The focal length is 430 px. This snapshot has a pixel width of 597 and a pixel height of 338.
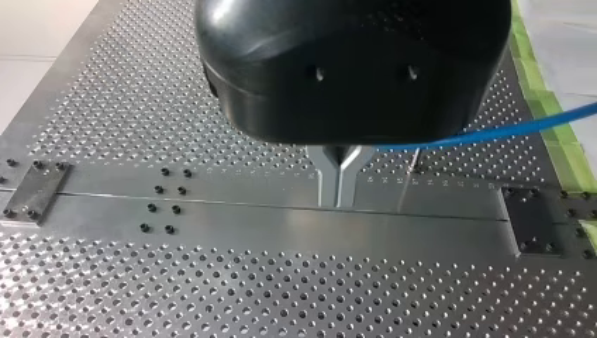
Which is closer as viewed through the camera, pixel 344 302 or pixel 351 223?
pixel 344 302

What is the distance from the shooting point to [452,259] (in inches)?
19.70

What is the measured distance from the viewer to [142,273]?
0.483m

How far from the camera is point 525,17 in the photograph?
33.51 inches

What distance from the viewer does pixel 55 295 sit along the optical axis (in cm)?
46.5

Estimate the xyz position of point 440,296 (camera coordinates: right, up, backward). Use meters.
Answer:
(0.150, -0.125, -0.471)

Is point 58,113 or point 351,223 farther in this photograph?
point 58,113

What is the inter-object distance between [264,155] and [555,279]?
38.9cm

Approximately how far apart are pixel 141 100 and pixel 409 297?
49.3cm

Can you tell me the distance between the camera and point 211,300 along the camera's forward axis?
463mm

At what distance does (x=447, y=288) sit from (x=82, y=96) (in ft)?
1.973

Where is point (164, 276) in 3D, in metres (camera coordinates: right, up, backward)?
(-0.156, -0.106, -0.480)

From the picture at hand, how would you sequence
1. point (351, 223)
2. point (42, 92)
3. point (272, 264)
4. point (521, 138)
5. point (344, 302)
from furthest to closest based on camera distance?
1. point (42, 92)
2. point (521, 138)
3. point (351, 223)
4. point (272, 264)
5. point (344, 302)

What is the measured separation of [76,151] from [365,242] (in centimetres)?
41.8

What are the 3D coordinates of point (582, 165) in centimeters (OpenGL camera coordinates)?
(38.8, 2.3, -59.7)

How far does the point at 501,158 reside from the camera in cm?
60.3

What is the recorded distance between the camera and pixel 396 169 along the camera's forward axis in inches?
23.16

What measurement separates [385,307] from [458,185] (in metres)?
0.209

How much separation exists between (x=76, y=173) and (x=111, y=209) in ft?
0.278

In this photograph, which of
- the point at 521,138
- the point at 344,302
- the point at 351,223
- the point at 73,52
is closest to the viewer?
the point at 344,302

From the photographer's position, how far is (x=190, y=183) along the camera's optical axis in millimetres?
567

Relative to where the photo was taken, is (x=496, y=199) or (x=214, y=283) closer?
(x=214, y=283)

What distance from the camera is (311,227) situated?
526mm
